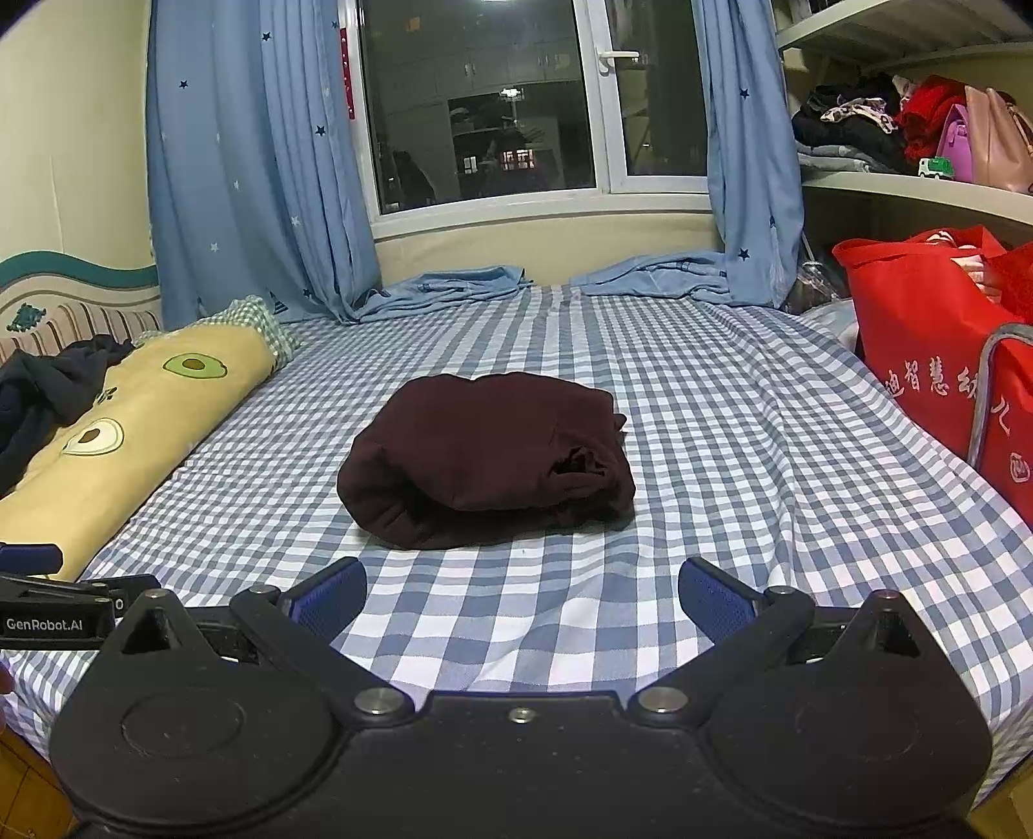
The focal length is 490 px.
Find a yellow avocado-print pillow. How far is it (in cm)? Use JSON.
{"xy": [163, 400], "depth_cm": 72.0}
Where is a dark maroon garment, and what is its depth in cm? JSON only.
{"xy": [489, 458], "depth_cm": 49.1}
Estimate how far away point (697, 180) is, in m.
1.401
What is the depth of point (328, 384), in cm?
96.8
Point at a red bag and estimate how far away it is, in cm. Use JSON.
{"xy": [927, 324], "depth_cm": 46.9}
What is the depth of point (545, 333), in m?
1.083
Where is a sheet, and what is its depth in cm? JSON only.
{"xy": [773, 458], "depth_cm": 53.9}
